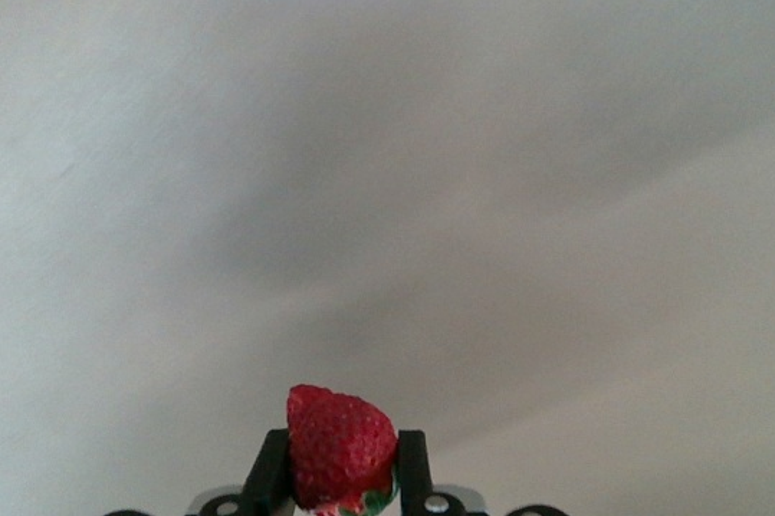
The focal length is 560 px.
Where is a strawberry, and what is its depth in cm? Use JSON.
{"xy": [342, 439], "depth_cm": 14.2}
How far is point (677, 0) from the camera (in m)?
0.19
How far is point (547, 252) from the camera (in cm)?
24.8
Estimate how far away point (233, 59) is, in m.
0.21
